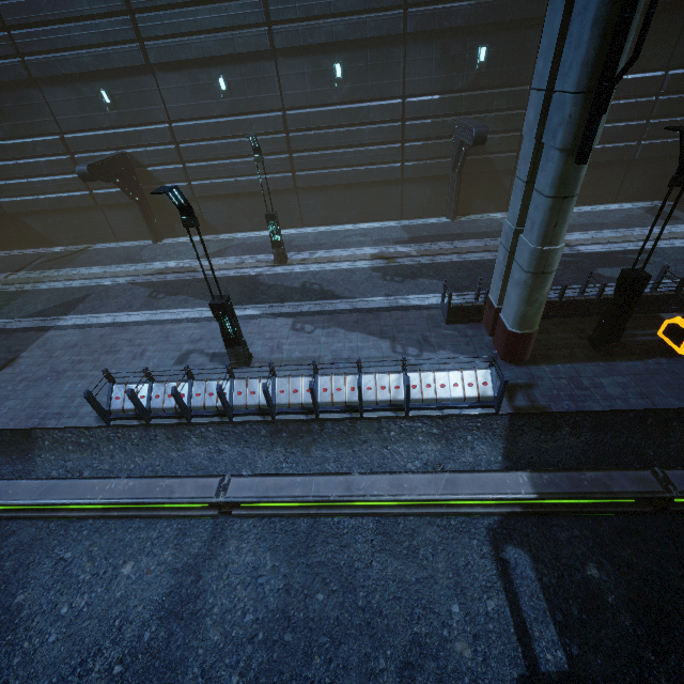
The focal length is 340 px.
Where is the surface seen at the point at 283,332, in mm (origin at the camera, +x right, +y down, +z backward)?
(-2129, -332, -12500)

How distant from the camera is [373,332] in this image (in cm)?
1202

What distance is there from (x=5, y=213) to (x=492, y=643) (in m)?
30.8

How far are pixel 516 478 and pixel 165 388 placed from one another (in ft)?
30.9

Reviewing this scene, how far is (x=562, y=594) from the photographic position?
6.69m

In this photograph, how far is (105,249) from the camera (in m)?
21.0

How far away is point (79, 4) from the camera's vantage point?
15.0 metres

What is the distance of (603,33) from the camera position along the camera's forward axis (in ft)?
18.5

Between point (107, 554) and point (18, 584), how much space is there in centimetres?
186

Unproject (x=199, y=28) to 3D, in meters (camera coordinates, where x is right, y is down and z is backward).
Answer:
(-6.38, -14.04, -15.30)

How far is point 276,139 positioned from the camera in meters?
17.9

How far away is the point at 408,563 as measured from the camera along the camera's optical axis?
24.1 ft

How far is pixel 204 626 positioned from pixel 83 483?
479 cm

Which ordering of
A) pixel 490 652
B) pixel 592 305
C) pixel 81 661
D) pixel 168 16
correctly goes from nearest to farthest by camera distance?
pixel 490 652
pixel 81 661
pixel 592 305
pixel 168 16

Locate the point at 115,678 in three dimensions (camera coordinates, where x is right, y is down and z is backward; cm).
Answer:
(-417, 621, -632)

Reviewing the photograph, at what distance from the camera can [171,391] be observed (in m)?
8.80

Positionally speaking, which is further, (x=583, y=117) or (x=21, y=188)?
(x=21, y=188)

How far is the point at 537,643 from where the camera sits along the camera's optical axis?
6168 mm

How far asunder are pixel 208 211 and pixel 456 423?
18.8m

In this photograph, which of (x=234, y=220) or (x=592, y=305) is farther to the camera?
(x=234, y=220)

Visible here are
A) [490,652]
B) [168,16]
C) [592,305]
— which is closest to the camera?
[490,652]

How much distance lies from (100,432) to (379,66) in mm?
18889

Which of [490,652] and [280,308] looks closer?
[490,652]
